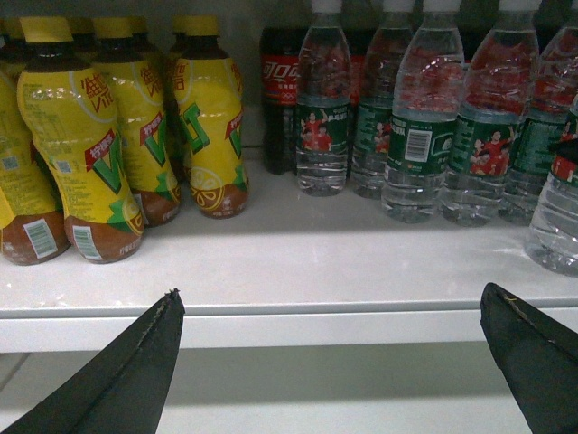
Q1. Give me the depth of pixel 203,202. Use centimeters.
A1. about 40.3 cm

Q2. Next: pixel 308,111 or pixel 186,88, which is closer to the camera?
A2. pixel 186,88

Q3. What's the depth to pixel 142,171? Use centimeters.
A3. about 35.8 cm

